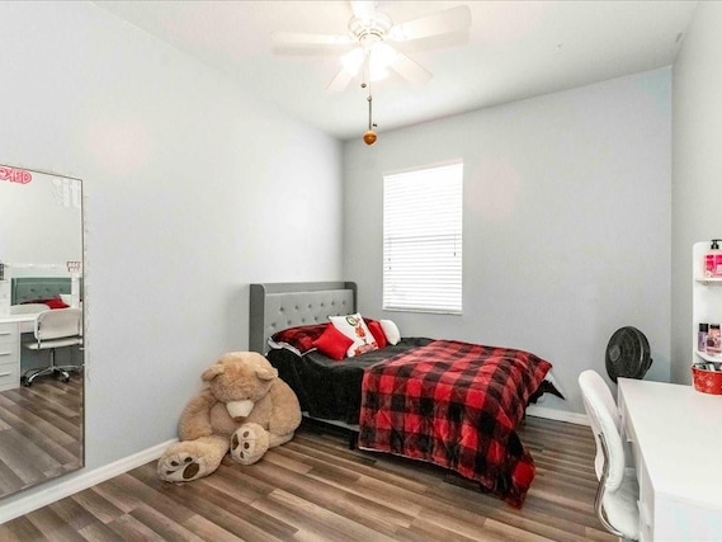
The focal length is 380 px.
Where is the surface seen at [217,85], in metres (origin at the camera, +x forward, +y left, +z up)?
(3.05, 1.16, 1.49)

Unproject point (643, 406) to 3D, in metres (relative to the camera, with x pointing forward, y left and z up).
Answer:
(1.65, -1.24, -0.59)

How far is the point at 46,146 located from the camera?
7.00 feet

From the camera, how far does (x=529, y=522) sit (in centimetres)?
194

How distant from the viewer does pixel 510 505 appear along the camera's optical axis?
6.86ft

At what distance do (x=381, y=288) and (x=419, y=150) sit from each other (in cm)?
158

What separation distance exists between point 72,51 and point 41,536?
8.60 ft

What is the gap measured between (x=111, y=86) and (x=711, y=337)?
3642mm

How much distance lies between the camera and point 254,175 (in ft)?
11.2

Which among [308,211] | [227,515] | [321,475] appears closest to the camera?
[227,515]

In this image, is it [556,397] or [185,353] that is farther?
[556,397]

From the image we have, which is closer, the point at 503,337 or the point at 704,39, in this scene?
the point at 704,39

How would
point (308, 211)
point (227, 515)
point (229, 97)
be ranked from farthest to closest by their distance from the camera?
point (308, 211) > point (229, 97) > point (227, 515)

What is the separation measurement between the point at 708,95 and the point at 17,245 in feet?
12.6

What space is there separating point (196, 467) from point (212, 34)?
2.83m

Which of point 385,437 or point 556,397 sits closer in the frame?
point 385,437

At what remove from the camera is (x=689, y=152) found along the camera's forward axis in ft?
8.02

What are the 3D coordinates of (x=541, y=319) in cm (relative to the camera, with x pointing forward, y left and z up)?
(342, -163, -44)

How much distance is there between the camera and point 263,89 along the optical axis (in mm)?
3328

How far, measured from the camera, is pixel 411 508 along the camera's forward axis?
2.09m

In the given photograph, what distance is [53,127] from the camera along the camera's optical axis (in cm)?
216

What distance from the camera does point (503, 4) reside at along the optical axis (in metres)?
2.24

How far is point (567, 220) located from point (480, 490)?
7.66 feet
